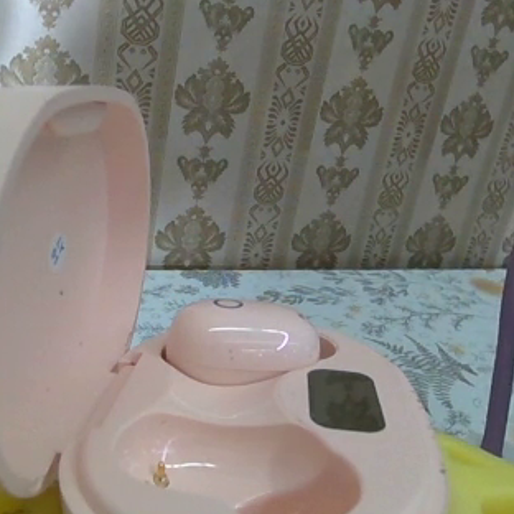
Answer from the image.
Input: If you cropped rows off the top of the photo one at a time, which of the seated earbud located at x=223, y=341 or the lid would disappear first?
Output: the lid
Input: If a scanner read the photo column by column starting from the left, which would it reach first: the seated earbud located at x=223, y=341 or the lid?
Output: the lid
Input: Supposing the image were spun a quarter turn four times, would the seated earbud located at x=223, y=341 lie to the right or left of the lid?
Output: right
